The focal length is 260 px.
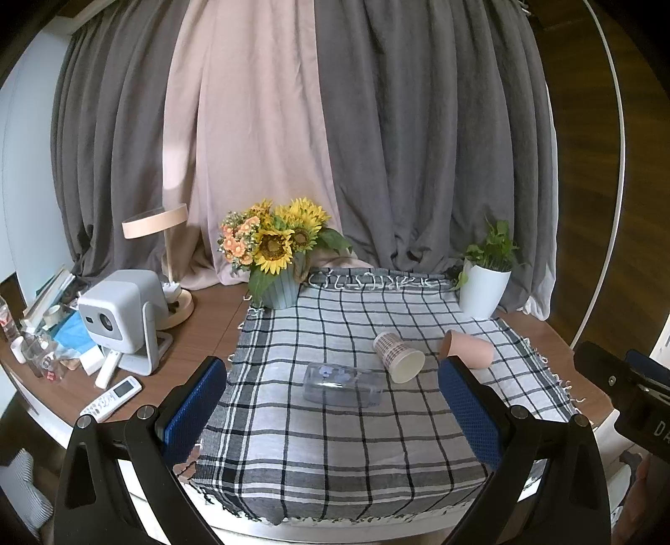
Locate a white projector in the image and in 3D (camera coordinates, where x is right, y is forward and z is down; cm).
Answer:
(122, 315), at (-36.5, 33.9, 5.4)

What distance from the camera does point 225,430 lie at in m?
0.340

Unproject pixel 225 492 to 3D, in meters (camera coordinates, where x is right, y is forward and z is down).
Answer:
(-0.145, 0.244, 0.285)

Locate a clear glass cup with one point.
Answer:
(341, 384)

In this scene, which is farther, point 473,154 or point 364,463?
point 473,154

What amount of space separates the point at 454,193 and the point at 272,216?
1.784 feet

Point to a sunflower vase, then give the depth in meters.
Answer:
(278, 289), 0.635 meters

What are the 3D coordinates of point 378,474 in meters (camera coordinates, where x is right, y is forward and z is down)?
(0.067, 0.285, 0.266)

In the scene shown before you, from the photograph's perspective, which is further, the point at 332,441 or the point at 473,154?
the point at 473,154

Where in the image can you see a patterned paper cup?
[398, 356]

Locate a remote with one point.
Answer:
(111, 398)

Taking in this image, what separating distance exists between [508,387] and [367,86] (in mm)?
755

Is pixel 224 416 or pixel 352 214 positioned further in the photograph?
pixel 352 214

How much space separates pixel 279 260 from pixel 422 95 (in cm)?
57.7

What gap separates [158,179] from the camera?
2.046ft

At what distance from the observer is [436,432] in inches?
13.54

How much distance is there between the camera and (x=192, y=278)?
0.762 metres

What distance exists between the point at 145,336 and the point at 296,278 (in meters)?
0.385

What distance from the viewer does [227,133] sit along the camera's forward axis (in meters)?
0.557

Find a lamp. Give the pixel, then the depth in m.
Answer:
[168, 260], 0.662 m

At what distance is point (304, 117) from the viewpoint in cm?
56.1

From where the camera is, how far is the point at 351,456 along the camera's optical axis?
1.034ft

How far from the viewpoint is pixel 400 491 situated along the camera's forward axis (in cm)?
25.8
